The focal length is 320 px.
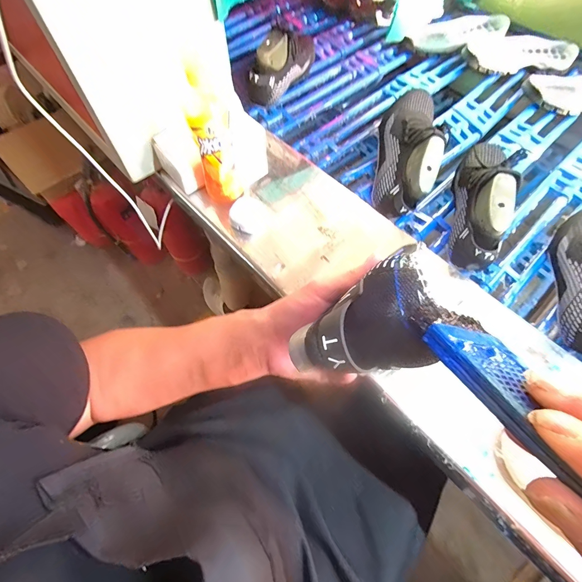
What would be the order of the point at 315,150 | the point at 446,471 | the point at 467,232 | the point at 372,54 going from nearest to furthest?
the point at 446,471 < the point at 467,232 < the point at 315,150 < the point at 372,54

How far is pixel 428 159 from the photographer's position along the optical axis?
538 mm

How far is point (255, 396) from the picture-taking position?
2.059ft

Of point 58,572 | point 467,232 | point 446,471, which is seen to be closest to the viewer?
point 58,572

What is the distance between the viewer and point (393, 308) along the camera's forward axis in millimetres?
185

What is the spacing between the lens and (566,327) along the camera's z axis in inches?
18.57

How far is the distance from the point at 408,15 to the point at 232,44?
1.555 feet

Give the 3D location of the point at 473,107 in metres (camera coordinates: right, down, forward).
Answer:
(0.437, -0.438, 0.772)

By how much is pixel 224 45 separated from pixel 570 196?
70.2 cm

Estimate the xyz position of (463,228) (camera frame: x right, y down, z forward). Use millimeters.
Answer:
(278, -100, 520)

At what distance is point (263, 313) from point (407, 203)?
1.219ft

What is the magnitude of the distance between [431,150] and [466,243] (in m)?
0.17

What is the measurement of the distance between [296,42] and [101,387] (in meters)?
0.79

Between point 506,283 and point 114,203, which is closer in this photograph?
point 506,283

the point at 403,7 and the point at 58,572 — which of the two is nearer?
the point at 58,572

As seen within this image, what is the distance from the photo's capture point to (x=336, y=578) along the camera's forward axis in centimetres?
43.4

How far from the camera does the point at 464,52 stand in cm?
81.6

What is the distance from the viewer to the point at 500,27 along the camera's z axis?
2.860 feet

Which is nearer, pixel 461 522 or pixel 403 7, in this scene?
pixel 403 7

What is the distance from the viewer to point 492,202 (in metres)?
0.47

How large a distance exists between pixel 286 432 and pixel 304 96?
0.76 meters

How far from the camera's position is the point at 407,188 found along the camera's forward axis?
55.1 cm

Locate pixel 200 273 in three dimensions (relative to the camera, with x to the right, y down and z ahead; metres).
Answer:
(-0.388, -0.075, 1.382)
